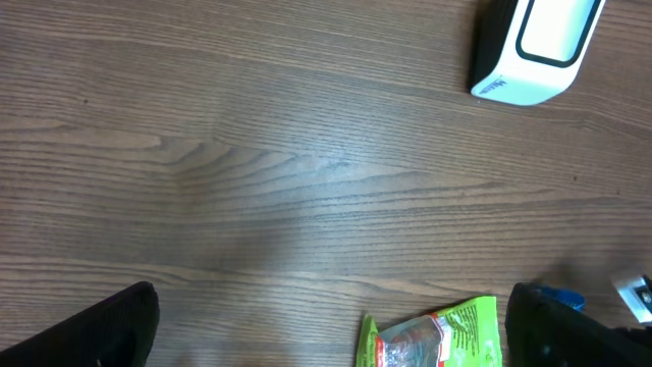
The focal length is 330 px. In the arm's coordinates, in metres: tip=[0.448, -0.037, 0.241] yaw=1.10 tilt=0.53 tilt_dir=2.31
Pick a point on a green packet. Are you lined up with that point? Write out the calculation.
Green packet: at (449, 337)
Where the gripper would land: (277, 225)
Gap right in the image ≈ 0.181 m
Gap up in the image ≈ -0.120 m
Image right, in the arm's axes = (cos(yaw), sin(yaw)) = (cos(1.10), sin(1.10)) = (0.454, 0.891)
Image up, in the arm's axes = (-sin(yaw), cos(yaw)) = (-0.891, 0.454)
Move = gap right × image right + gap up × image up = 0.181 × (0.454, 0.891) + (-0.120) × (-0.891, 0.454) = (0.189, 0.107) m
Goal = tip + move = (0.448, -0.037) + (0.189, 0.107) = (0.637, 0.070) m
Distance to move = √(0.189² + 0.107²) = 0.217 m
Lined up (within 0.02 m)? 0.217 ≥ 0.02, so no
